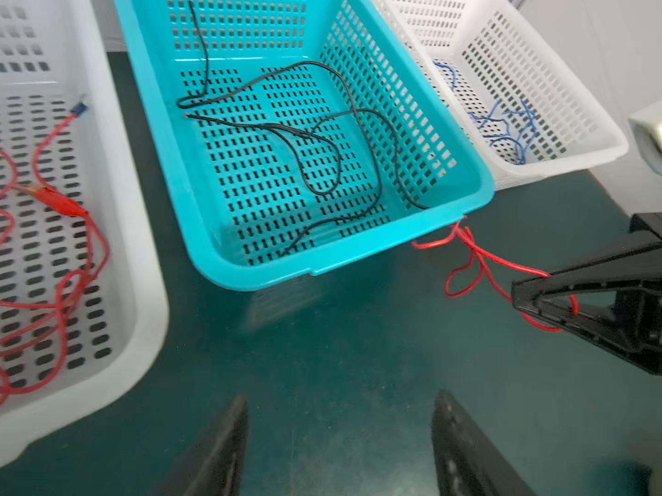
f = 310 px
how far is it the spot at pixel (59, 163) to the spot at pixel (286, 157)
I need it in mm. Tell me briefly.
Straight line: 206 millimetres.
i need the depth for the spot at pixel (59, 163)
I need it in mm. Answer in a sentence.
Its depth is about 281 millimetres.
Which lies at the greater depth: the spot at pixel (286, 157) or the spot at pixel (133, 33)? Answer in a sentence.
That's the spot at pixel (286, 157).
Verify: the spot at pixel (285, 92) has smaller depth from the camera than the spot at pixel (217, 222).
No.
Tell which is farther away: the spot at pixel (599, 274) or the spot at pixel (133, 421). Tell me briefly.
The spot at pixel (133, 421), I'd say.
